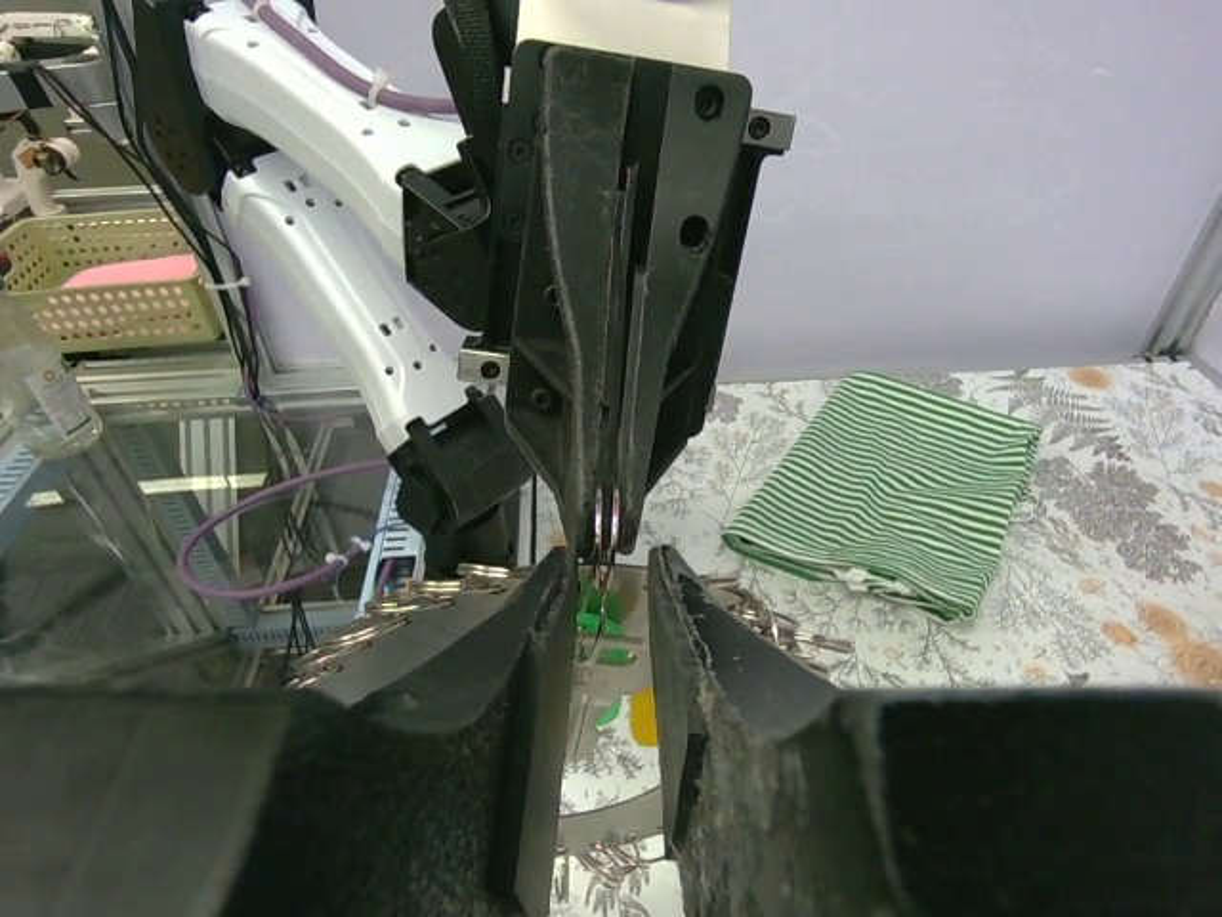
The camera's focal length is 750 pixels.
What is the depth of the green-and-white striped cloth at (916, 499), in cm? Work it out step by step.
Physical span ≈ 18.6 cm
Endpoints: (784, 458), (1006, 528)
Span in pixels = √((1006 − 784)² + (528 − 458)²) = 233 px
Depth = focal length × physical span / span in pixels = 750 × 18.6 / 233 = 59.9 cm
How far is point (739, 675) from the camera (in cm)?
8.4
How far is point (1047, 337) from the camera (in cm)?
84.7
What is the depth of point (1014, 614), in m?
0.547
